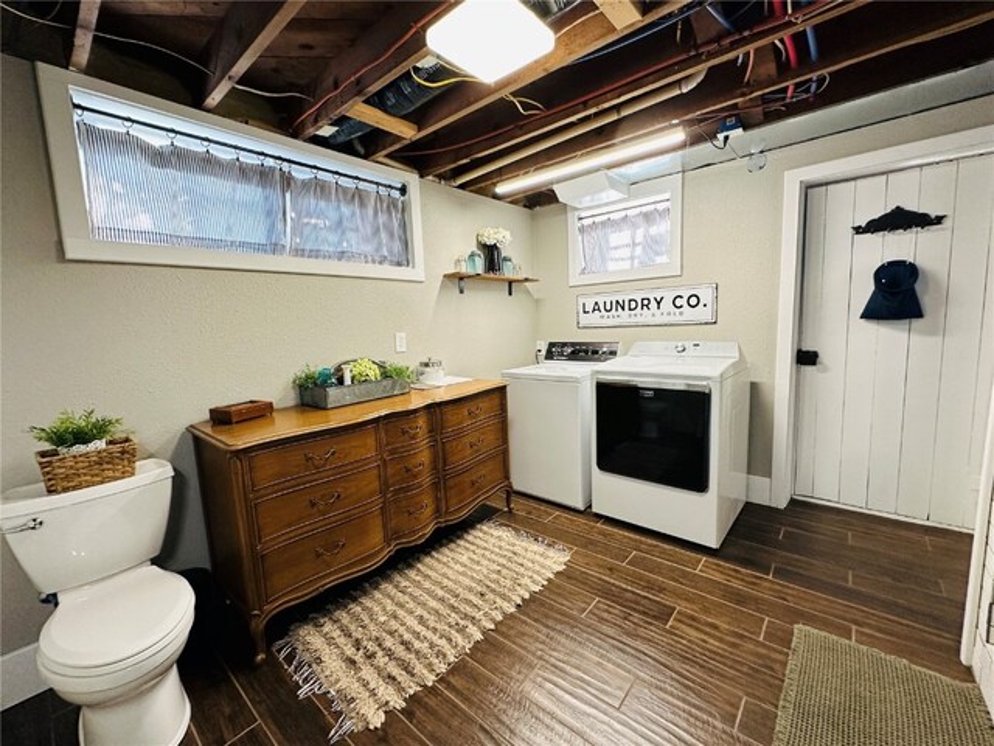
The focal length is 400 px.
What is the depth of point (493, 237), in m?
3.088
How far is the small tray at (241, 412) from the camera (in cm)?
177.5
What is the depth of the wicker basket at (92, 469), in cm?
136.6
